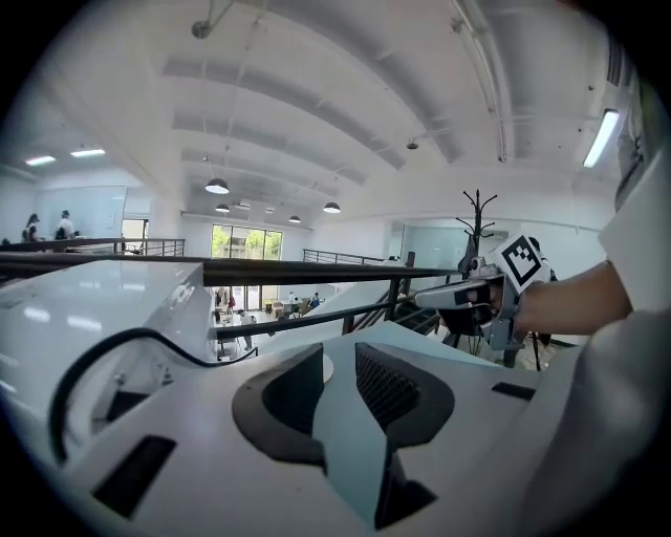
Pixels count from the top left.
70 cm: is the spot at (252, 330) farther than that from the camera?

Nope.

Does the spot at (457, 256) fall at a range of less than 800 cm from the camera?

Yep.

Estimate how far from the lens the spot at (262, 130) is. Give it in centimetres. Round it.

280 cm.

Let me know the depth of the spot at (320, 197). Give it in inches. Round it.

246 in.

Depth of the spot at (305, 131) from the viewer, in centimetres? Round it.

292 cm.

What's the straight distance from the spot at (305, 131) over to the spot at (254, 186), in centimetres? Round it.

356 cm.

